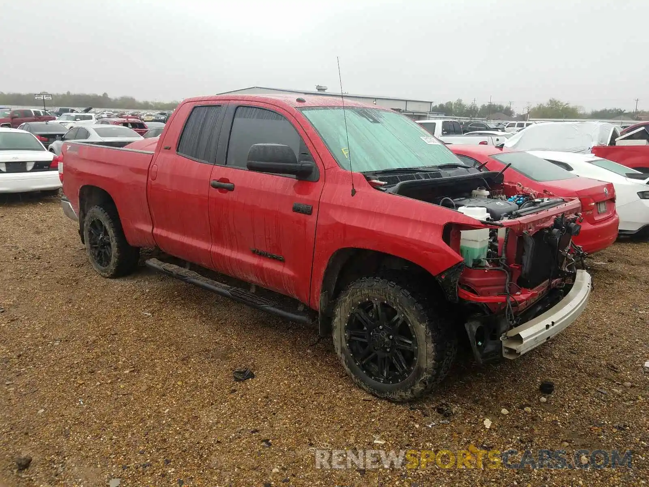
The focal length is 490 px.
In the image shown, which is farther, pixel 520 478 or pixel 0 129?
pixel 0 129

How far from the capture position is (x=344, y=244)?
313 cm

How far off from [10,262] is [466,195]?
567 centimetres

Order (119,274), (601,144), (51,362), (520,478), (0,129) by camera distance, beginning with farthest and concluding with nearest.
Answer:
(601,144)
(0,129)
(119,274)
(51,362)
(520,478)

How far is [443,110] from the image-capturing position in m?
62.4

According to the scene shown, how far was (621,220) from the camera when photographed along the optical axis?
23.2 feet

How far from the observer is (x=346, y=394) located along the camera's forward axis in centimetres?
327

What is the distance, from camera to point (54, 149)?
14.5 m

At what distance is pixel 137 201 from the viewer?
4746 mm

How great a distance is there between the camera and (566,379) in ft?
11.4

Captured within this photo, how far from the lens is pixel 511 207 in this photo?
3.26m

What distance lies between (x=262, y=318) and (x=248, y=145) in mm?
1631

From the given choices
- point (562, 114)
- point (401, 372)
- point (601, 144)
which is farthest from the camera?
point (562, 114)

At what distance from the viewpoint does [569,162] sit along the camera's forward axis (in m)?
7.43

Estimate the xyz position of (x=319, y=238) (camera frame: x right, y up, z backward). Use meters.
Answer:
(-0.04, 0.04, -3.26)

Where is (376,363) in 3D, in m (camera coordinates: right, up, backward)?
(0.34, -0.79, -3.19)

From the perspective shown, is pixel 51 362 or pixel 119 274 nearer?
pixel 51 362

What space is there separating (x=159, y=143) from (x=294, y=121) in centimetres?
169

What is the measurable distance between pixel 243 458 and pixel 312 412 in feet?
1.88

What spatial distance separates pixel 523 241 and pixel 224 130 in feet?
8.29

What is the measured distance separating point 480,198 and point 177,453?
106 inches

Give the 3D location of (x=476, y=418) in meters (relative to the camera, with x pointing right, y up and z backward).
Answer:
(0.95, -1.09, -3.02)

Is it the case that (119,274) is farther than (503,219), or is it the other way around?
(119,274)
